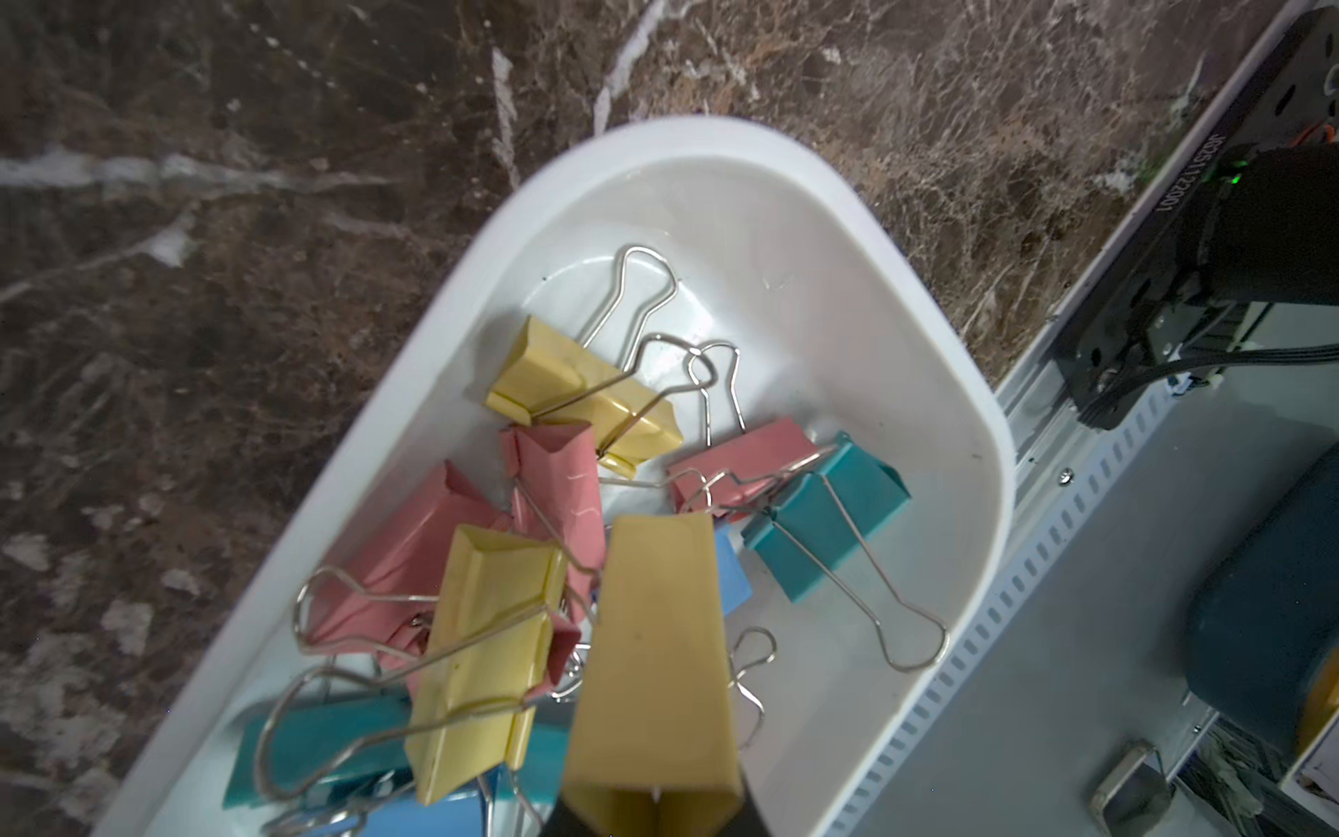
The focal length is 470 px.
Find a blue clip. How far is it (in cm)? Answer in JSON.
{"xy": [867, 483], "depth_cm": 14.6}
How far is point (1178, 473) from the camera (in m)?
0.300
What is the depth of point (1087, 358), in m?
0.220
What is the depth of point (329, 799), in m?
0.124
